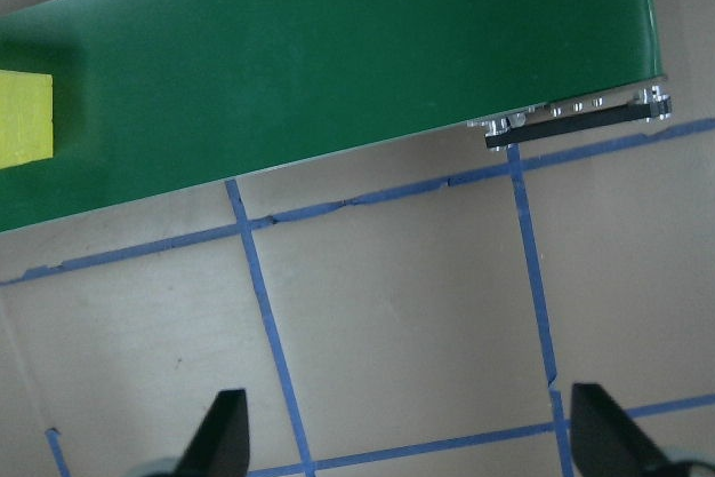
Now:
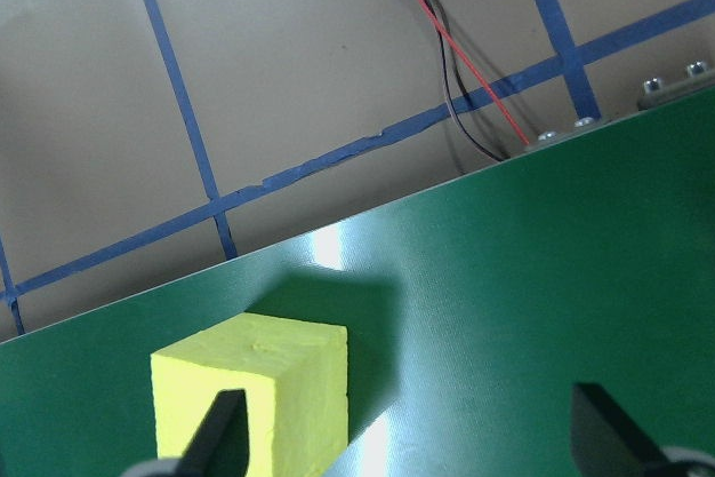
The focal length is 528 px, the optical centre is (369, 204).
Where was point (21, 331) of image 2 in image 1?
out of view
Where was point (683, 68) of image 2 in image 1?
out of view
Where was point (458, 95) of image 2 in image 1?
out of view
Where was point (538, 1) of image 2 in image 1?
out of view
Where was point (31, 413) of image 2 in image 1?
out of view
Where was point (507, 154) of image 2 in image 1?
out of view
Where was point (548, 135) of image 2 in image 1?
out of view
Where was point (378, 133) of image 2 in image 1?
out of view
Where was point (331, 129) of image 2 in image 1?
out of view
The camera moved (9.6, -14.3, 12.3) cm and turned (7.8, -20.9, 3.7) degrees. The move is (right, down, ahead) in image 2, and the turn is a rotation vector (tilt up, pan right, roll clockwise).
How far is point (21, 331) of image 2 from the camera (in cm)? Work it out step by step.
Match in image 1: out of view, so can't triangulate
Estimated depth ≈ 45.6 cm
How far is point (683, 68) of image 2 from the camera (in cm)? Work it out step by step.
Match in image 1: out of view, so can't triangulate
Estimated depth ≈ 24.7 cm
